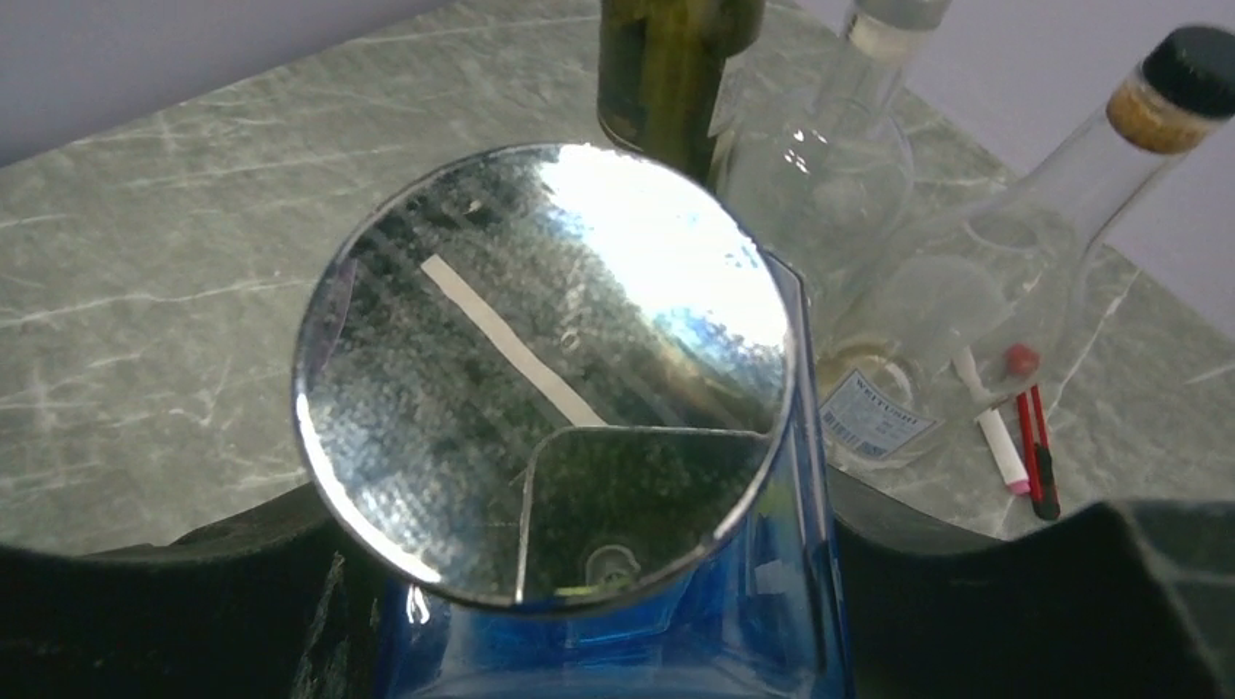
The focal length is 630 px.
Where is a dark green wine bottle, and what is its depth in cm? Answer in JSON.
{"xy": [675, 42], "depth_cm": 27.2}
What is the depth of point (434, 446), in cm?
6.7
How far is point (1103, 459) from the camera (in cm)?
39.3
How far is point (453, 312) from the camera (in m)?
0.072
